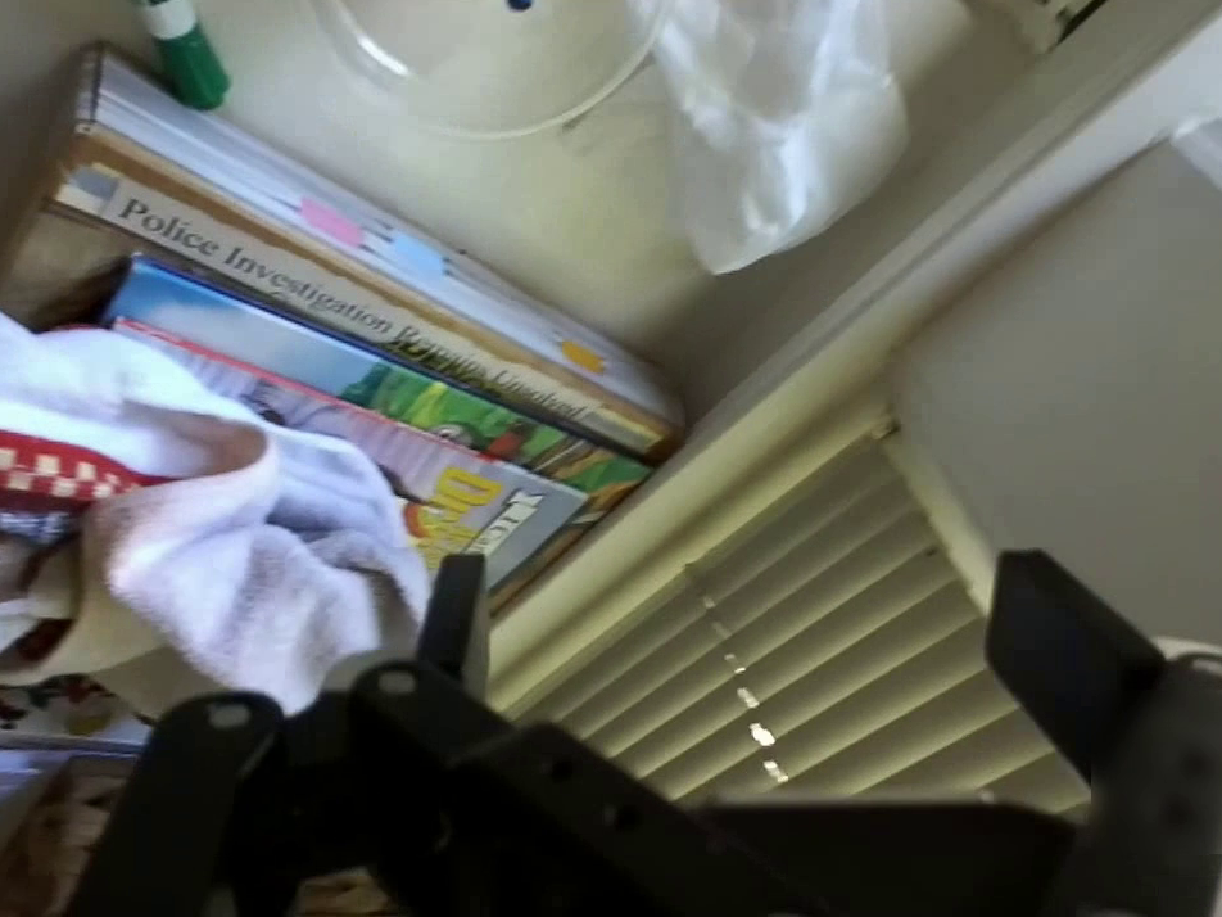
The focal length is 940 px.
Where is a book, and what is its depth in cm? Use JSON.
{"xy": [171, 189], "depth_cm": 30.8}
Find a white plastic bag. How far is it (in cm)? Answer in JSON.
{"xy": [770, 58], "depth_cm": 34.4}
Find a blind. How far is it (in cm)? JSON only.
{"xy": [793, 674], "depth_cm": 46.1}
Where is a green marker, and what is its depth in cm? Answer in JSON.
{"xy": [194, 64], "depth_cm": 31.4}
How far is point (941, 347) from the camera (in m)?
0.414
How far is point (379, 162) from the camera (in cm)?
37.4
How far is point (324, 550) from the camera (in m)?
0.381
